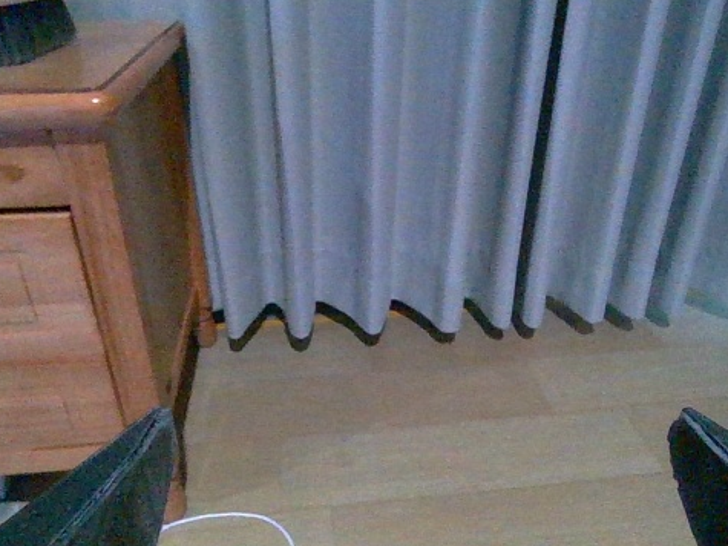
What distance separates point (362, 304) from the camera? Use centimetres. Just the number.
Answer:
96.1
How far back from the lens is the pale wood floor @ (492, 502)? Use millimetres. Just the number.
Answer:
761
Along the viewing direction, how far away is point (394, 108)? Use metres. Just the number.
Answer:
0.804
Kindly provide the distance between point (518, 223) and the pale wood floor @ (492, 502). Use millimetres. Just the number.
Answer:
411
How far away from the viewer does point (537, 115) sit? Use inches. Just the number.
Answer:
33.5
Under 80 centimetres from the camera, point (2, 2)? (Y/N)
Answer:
Y
